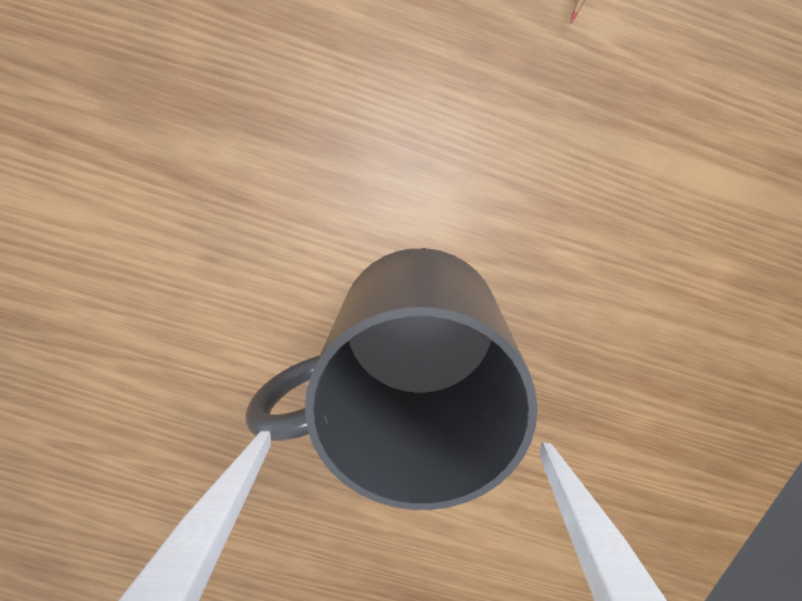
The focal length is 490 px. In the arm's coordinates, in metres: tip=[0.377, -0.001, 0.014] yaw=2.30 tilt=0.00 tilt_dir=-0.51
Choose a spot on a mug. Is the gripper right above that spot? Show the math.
Mug: pixel (411, 387)
Spot straight below the gripper: (408, 358)
Offset right in the picture ≈ 0.003 m
Offset up in the picture ≈ -0.016 m
Picture right, in the arm's axes = (cos(yaw), sin(yaw)) = (cos(2.30), sin(2.30)) = (-0.666, 0.746)
Picture up, in the arm's axes = (-sin(yaw), cos(yaw)) = (-0.746, -0.666)
Move = offset right · picture right + offset up · picture up = 0.003 · (-0.666, 0.746) + (-0.016) · (-0.746, -0.666) = (0.010, 0.013) m
Goal = tip + move = (0.377, -0.001) + (0.010, 0.013) = (0.387, 0.012) m
Distance to move = √(0.010² + 0.013²) = 0.016 m
Lined up (within 0.02 m)? 0.016 < 0.02, so yes
